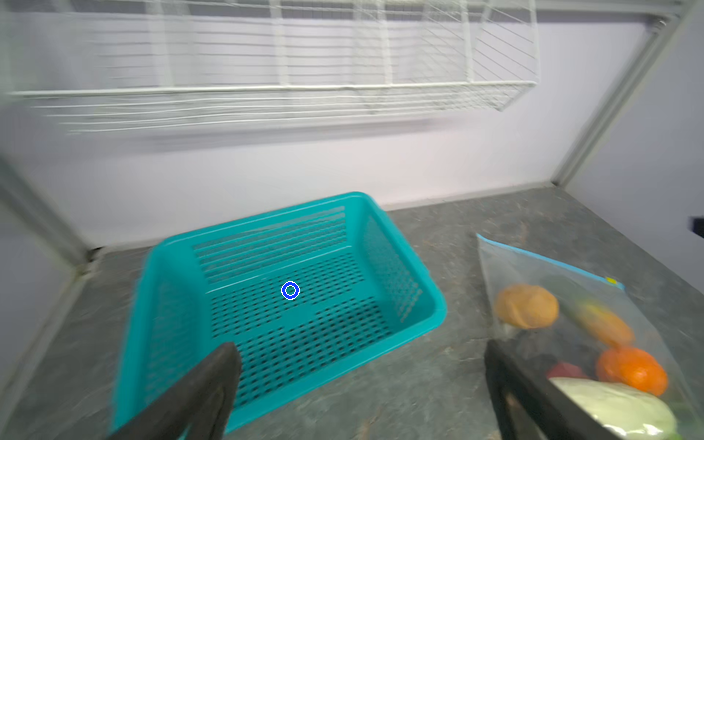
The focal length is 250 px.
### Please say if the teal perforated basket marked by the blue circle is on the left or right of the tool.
left

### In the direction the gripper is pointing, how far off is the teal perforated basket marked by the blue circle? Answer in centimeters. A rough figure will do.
27

